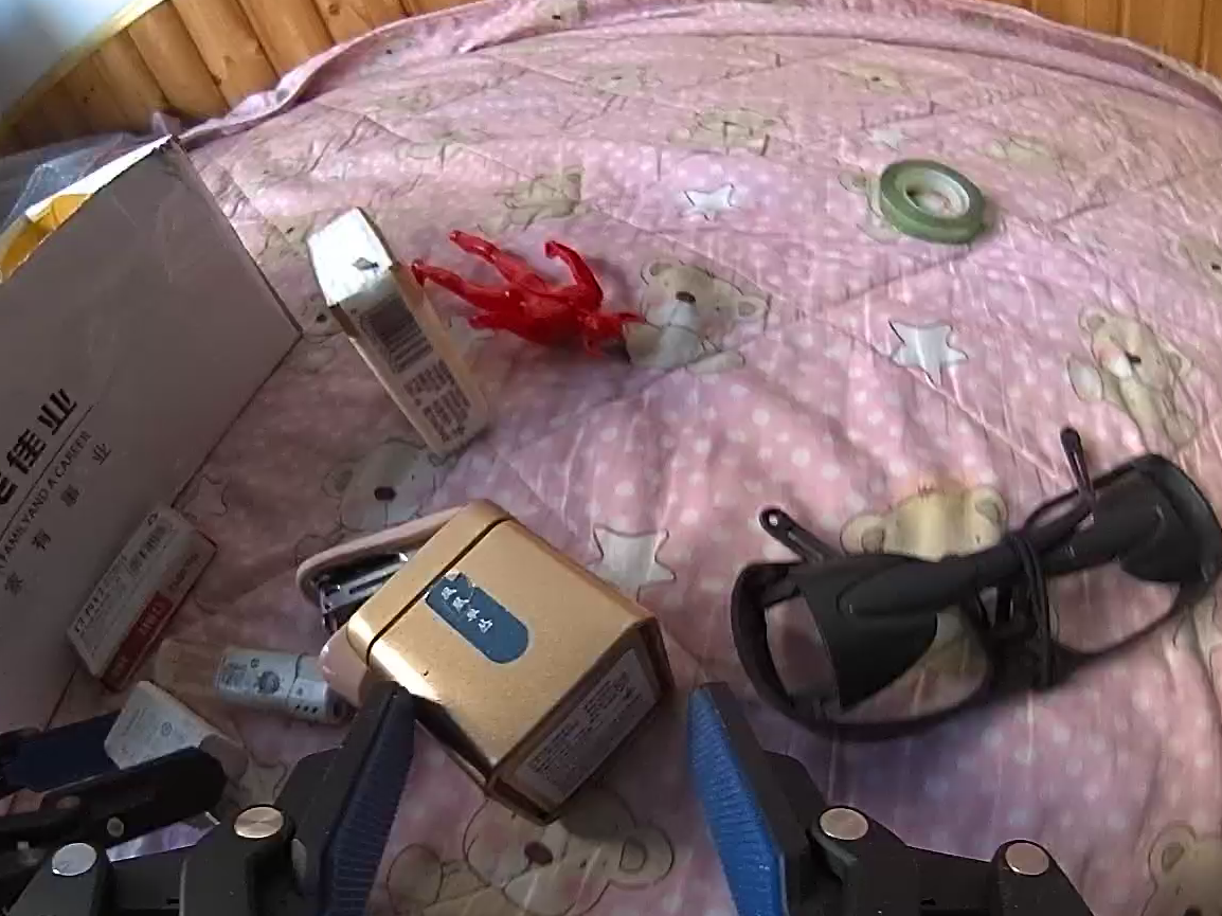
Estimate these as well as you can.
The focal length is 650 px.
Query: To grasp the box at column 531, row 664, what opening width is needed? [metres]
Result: 0.044
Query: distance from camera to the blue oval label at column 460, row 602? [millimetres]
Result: 130
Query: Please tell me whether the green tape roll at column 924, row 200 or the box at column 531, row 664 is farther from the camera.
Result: green tape roll
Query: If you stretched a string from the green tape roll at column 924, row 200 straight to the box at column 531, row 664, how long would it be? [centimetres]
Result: 25.4
